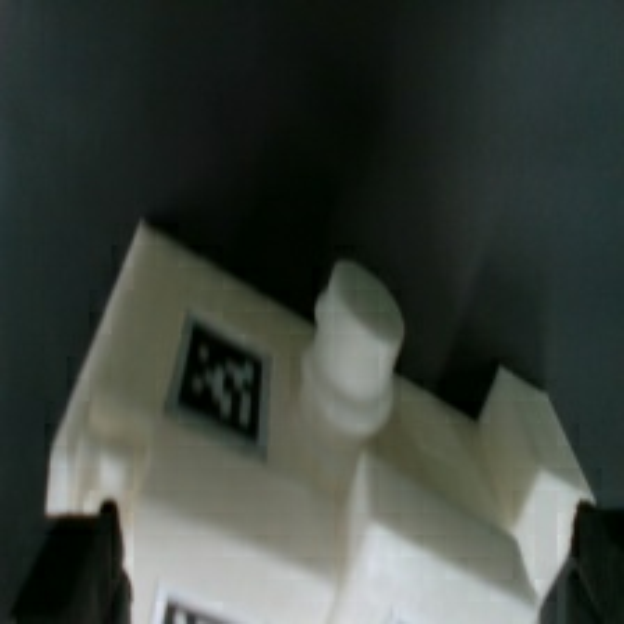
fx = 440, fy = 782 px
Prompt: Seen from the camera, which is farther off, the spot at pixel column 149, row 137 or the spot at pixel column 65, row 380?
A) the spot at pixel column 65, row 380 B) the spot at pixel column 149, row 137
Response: A

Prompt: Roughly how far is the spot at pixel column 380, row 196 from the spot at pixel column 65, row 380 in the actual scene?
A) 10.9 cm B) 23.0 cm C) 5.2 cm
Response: A

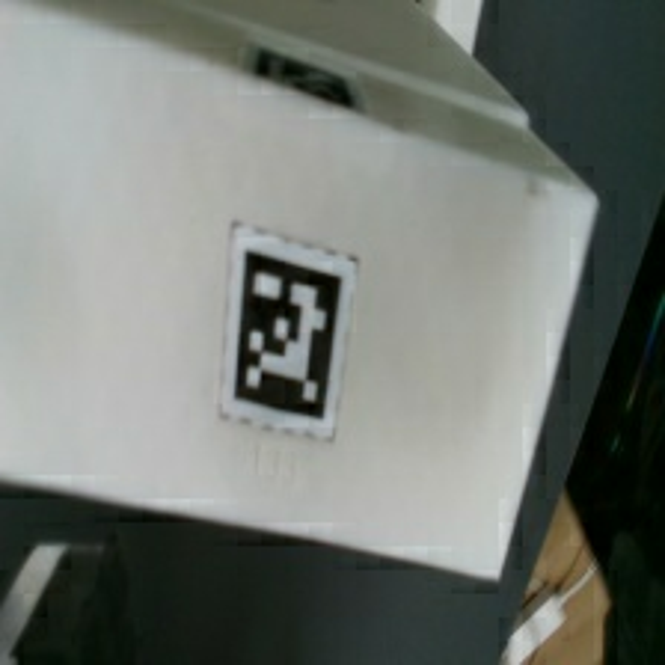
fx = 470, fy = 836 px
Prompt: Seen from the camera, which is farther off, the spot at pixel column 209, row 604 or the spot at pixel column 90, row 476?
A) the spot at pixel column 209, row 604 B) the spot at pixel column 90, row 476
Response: A

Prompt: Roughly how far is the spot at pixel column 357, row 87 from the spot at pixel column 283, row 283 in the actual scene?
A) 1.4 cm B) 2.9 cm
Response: B

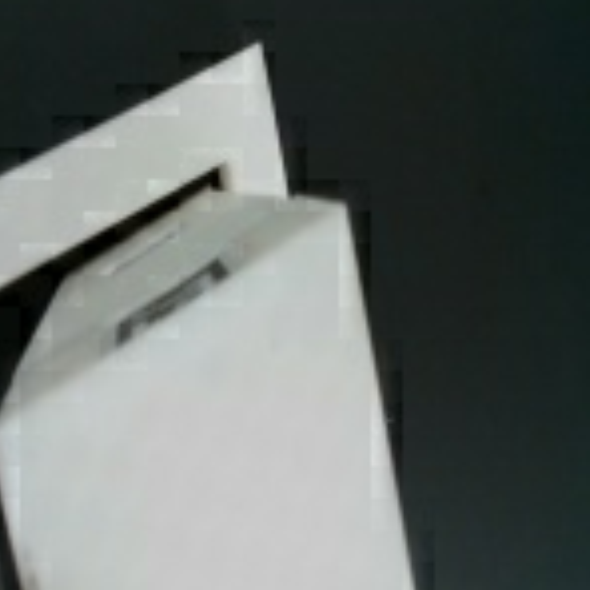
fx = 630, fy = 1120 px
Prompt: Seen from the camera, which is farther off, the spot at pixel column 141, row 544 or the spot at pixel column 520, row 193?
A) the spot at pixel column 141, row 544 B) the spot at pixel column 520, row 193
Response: B

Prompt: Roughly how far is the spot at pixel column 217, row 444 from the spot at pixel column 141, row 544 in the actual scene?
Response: 1.4 cm

